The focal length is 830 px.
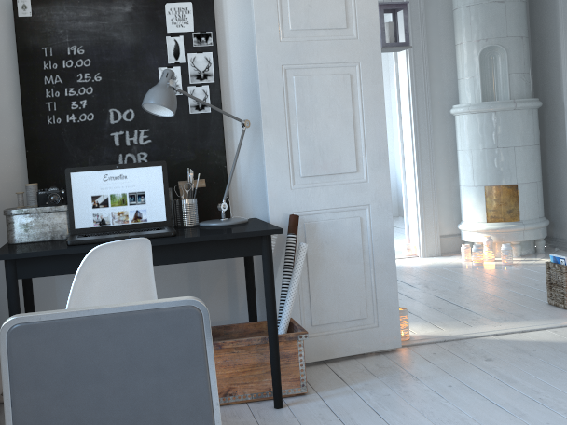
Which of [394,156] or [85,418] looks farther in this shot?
[394,156]

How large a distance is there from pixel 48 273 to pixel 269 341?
947 mm

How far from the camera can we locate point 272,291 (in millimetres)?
3453

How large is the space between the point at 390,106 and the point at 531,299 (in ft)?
21.5

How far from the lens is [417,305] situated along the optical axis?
5.43 meters

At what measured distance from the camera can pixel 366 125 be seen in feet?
13.6

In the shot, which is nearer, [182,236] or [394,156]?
[182,236]

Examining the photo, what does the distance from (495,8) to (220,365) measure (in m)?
4.64

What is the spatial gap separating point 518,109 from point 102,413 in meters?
5.90

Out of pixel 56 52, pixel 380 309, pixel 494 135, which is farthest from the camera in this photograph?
pixel 494 135

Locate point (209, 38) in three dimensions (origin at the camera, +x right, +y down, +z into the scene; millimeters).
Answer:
(-362, -850, 4008)

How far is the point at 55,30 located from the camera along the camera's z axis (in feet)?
12.7

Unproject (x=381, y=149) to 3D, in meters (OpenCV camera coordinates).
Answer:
(0.50, -0.32, 4.20)

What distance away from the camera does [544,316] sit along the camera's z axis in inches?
191

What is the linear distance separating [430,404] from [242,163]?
149 cm

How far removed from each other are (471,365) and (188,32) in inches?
82.2

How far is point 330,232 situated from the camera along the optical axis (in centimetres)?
412

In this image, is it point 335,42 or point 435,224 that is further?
point 435,224

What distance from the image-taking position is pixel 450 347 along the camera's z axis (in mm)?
4306

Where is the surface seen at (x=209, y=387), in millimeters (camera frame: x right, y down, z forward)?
(-159, 373, 1772)

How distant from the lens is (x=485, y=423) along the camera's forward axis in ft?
10.3

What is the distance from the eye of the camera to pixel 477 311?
5.10 m

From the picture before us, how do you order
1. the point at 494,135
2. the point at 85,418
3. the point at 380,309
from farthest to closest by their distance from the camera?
the point at 494,135, the point at 380,309, the point at 85,418
